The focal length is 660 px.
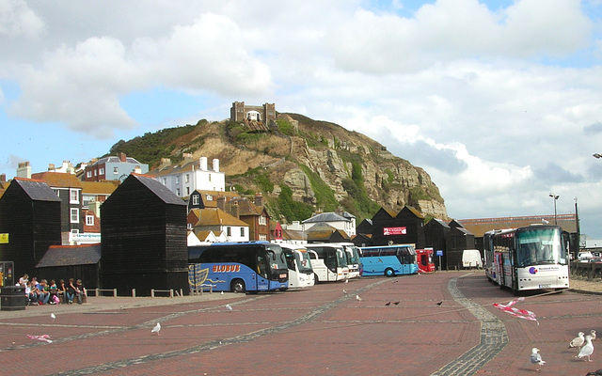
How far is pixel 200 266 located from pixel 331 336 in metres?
24.6

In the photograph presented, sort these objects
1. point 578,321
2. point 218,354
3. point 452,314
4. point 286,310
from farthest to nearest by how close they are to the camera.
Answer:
point 286,310, point 452,314, point 578,321, point 218,354

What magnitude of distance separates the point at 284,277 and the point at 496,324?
22.3m

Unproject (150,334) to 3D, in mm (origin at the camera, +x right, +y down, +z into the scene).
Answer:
(-4165, 4061, 18219)

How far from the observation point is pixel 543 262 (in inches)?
1114

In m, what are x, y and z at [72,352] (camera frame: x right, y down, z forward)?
(-5.06, 3.66, 14.55)

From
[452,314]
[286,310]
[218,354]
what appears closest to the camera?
[218,354]

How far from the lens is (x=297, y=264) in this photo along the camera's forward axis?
138 ft

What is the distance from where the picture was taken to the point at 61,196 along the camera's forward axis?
64.6 metres

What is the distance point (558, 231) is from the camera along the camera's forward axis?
2864 cm

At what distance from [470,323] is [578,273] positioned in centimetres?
3035

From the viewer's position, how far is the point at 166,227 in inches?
1426

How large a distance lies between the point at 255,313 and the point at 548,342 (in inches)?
504

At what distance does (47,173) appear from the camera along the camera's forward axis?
226 ft

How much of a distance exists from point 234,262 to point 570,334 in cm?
2605

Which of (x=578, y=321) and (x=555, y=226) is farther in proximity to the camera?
(x=555, y=226)

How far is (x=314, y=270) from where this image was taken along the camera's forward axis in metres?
51.2

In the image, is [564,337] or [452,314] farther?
[452,314]

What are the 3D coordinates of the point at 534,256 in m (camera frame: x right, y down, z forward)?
(10.10, 2.95, 28.36)

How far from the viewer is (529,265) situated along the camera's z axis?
93.0 feet

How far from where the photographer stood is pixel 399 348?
1420 cm

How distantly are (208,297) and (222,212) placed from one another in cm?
4285

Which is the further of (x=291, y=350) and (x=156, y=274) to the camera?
(x=156, y=274)
